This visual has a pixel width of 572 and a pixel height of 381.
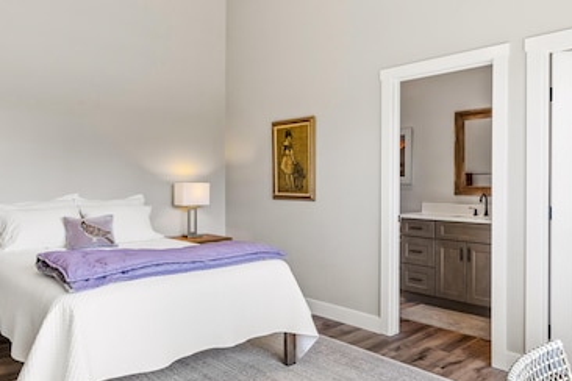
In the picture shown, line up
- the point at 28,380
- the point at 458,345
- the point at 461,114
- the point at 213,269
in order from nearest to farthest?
the point at 28,380 → the point at 213,269 → the point at 458,345 → the point at 461,114

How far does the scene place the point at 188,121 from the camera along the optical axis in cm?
514

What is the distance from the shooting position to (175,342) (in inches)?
102

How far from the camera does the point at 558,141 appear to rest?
10.2 feet

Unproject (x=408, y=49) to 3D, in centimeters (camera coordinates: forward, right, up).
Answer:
(377, 95, 111)

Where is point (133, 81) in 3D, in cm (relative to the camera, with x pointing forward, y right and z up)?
(469, -153, 109)

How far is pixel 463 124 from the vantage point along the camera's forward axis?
17.4ft

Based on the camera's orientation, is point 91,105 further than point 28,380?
Yes

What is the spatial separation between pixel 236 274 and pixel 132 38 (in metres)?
2.94

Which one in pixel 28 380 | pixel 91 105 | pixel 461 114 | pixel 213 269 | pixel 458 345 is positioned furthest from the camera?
pixel 461 114

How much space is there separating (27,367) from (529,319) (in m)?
2.94

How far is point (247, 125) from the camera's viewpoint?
5.22 metres

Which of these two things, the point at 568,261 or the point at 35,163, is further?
the point at 35,163

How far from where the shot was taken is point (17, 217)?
12.0 feet

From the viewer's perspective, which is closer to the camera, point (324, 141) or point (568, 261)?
point (568, 261)

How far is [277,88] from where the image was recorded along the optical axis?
485 centimetres

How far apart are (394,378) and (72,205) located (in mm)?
2985

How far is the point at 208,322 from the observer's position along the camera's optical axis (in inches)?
108

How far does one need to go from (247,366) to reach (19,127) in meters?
2.74

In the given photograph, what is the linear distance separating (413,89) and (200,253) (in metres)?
3.79

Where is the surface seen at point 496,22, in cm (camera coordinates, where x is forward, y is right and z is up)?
(329, 141, 114)

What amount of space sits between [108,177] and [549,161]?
3656mm

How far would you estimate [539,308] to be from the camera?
3.15m
